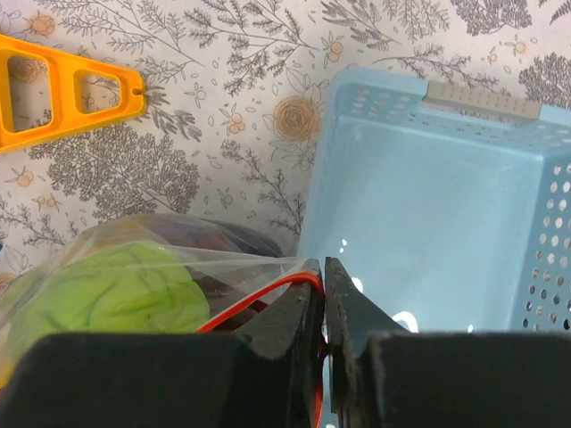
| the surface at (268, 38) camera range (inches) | 13.5 |
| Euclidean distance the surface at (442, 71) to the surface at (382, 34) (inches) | 2.5 |
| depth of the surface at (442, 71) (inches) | 13.0 |
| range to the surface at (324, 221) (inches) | 13.5 |
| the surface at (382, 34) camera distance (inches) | 13.1 |
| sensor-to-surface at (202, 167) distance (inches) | 13.8 |
